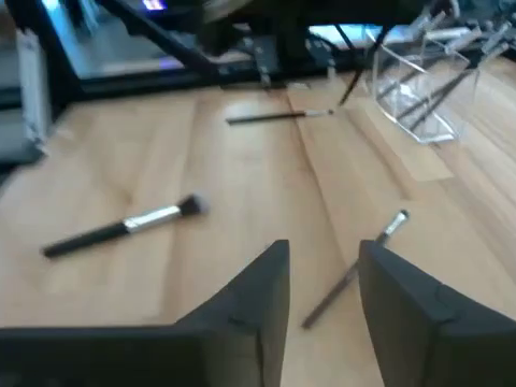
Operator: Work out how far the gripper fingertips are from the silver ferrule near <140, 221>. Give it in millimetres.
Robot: about 248 mm
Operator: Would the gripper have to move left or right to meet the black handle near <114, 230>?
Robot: left
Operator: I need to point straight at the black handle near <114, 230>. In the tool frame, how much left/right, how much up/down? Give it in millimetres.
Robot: left: 165 mm, down: 78 mm
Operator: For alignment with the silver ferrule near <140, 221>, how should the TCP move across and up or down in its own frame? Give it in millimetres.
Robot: left: 147 mm, down: 74 mm
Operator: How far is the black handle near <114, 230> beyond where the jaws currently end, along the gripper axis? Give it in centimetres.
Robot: about 17.5 cm
